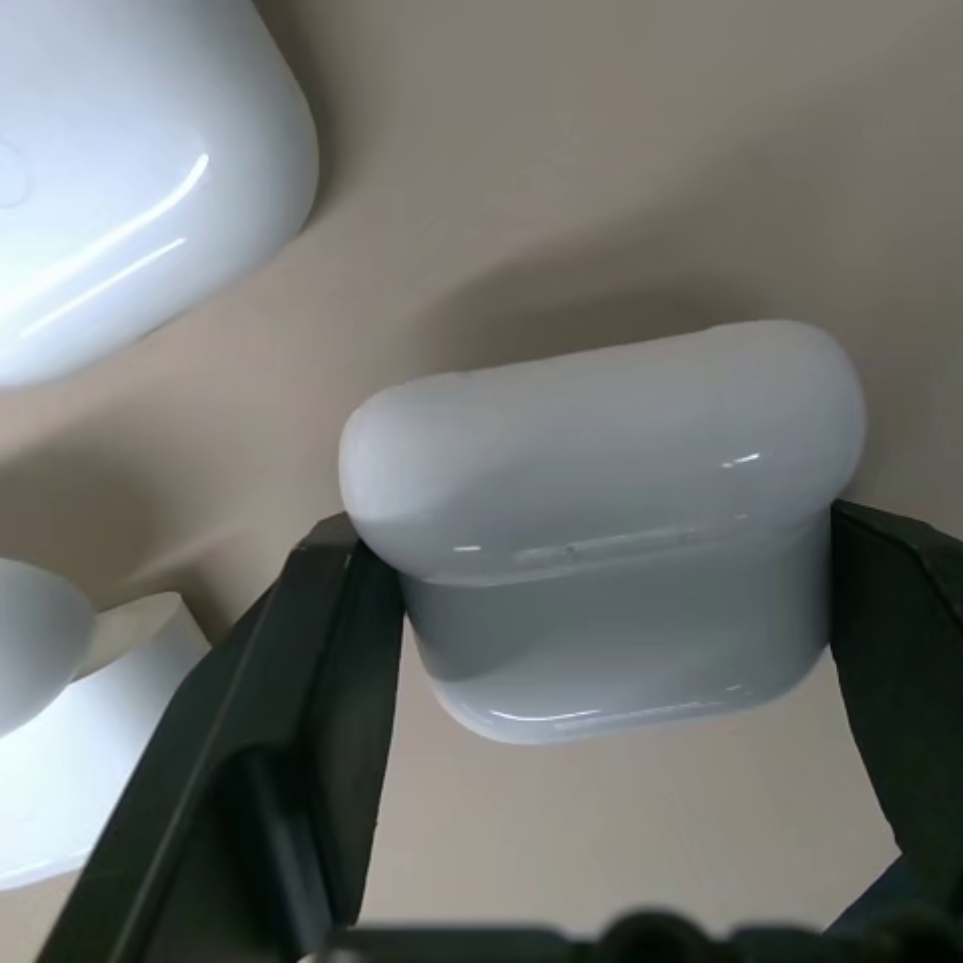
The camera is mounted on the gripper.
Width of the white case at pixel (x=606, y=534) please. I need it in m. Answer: 0.047 m
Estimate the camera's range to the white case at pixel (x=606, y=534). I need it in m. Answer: 0.077 m
